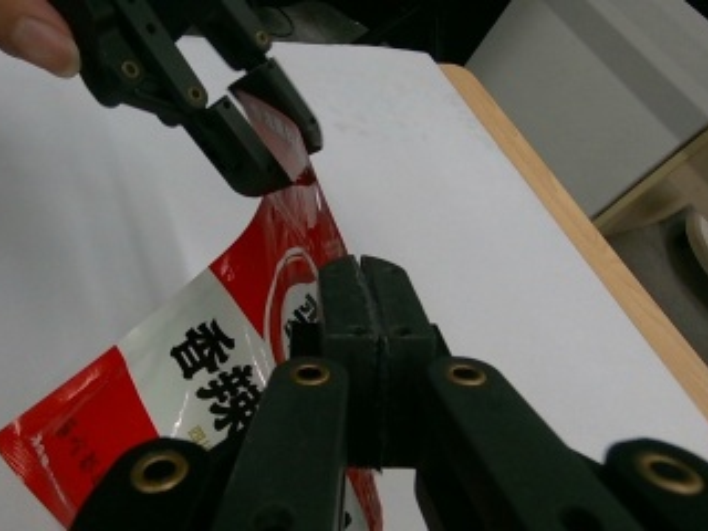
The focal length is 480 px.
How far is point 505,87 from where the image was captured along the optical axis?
1.628 metres

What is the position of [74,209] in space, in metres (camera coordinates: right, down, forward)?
(-0.172, -0.035, 0.281)

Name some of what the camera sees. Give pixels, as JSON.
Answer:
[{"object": "red film", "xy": [213, 332]}]

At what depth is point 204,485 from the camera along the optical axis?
5.3 centimetres

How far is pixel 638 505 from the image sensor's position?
55mm

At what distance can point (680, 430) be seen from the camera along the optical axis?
0.381 metres

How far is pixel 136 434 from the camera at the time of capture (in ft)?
0.692

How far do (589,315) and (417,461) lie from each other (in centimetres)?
38.3

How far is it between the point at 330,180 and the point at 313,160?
2.3 centimetres

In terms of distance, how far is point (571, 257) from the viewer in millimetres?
454

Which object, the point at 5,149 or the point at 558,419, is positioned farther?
the point at 558,419

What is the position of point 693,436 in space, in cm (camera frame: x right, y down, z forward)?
(25.5, 13.0, 38.2)

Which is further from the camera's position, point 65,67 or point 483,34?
point 483,34

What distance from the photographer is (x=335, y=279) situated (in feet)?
0.343

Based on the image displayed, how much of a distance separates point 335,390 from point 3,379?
0.225 metres

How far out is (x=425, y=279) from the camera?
0.366m

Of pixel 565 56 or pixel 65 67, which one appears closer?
pixel 65 67

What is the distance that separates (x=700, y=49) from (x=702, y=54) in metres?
0.012
